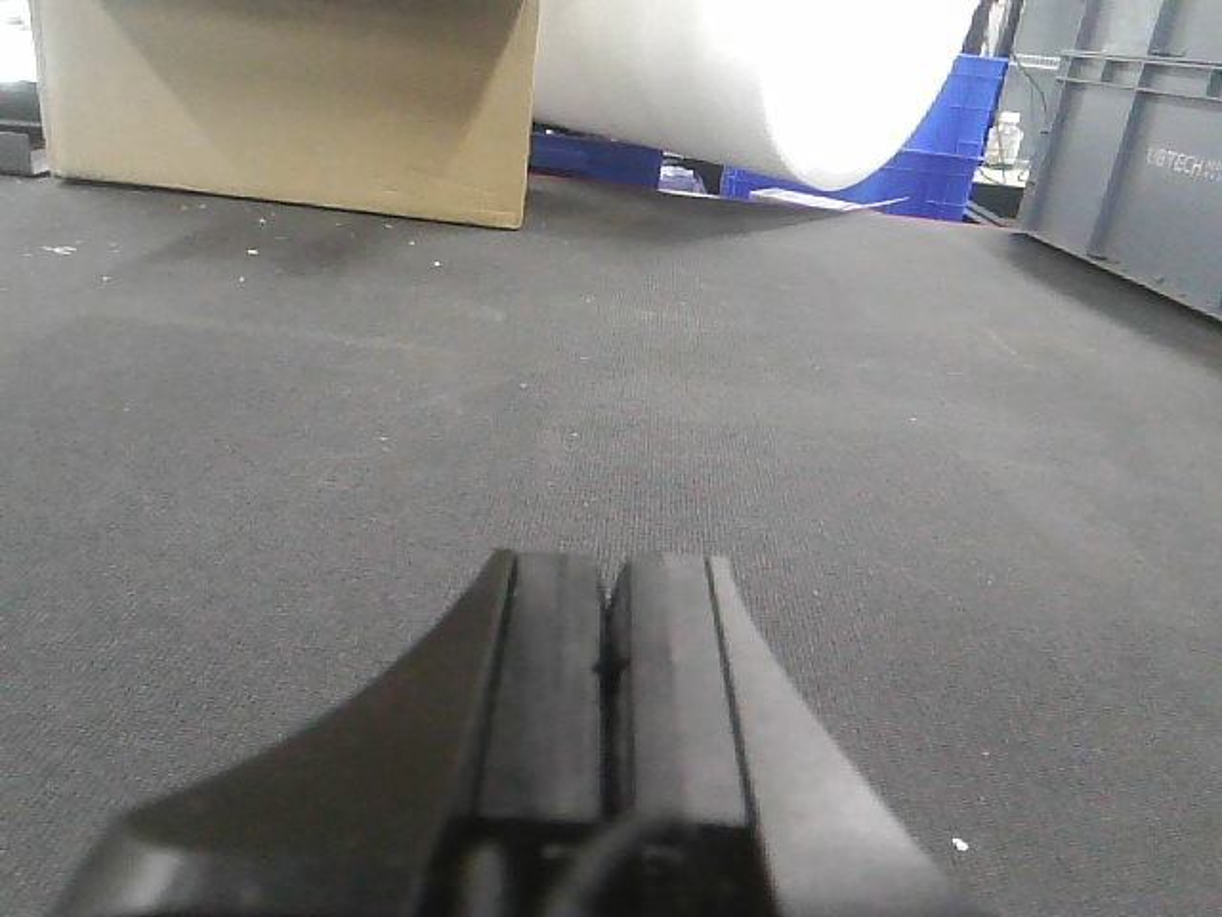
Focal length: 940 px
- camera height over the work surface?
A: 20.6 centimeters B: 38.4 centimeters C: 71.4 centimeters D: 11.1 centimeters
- A
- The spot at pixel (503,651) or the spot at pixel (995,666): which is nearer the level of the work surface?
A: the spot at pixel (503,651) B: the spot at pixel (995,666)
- B
